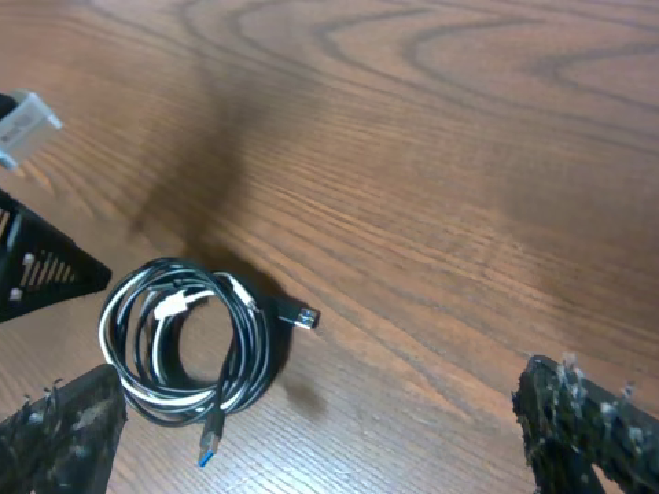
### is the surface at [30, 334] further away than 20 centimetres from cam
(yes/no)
yes

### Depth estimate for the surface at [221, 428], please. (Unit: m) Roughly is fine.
0.28 metres

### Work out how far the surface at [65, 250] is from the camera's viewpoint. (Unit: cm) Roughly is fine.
26 centimetres

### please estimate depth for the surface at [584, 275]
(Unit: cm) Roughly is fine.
27 centimetres

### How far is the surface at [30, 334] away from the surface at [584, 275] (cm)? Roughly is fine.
45 centimetres

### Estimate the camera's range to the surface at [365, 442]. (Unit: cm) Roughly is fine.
28 centimetres

